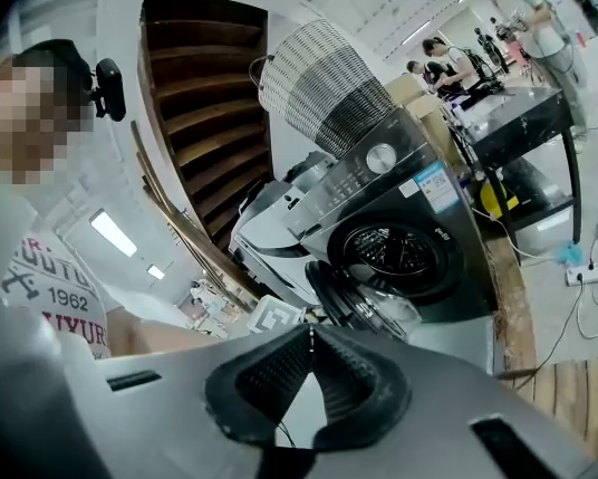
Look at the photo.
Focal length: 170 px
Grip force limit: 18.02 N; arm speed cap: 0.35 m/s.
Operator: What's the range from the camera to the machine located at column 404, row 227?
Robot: 40 centimeters
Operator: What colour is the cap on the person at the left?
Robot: The cap is black.
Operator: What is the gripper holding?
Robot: The gripper isn't holding anything.
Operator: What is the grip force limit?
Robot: The grip force limit is 18.02 N.
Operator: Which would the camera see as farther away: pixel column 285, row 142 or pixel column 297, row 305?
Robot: pixel column 285, row 142
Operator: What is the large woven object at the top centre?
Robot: A laundry basket
